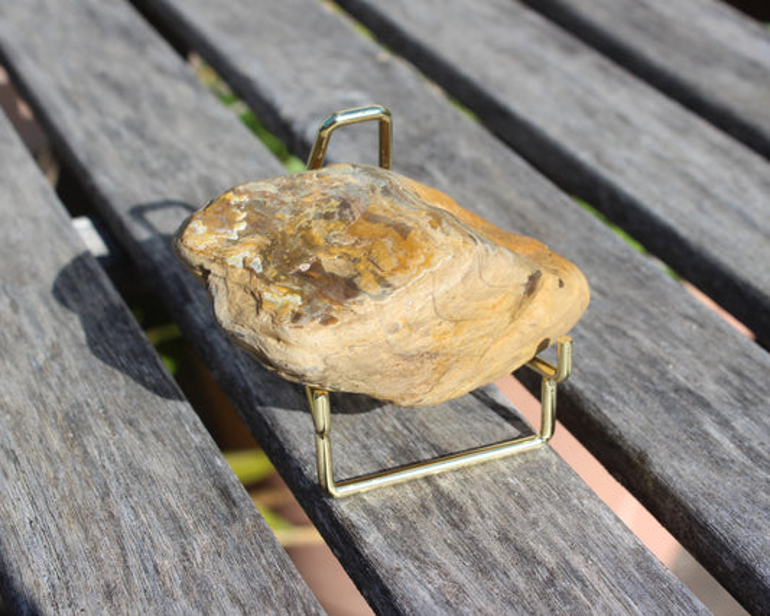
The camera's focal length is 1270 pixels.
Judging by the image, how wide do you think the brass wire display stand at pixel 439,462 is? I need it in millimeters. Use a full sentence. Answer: To fit around the brass wire display stand at pixel 439,462, the fingers should spread 70 millimeters.
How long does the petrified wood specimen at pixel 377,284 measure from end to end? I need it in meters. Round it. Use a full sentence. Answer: The object referred to as the petrified wood specimen at pixel 377,284 is roughly 0.10 meters long.
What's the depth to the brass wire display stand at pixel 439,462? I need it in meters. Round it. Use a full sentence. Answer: The brass wire display stand at pixel 439,462 is at a depth of 0.33 meters.
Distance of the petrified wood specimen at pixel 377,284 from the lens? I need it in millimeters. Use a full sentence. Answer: The z-distance from the camera to the petrified wood specimen at pixel 377,284 is 304 millimeters.
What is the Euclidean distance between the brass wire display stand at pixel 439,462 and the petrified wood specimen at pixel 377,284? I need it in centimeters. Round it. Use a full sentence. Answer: distance from the brass wire display stand at pixel 439,462 to the petrified wood specimen at pixel 377,284 is roughly 6 centimeters
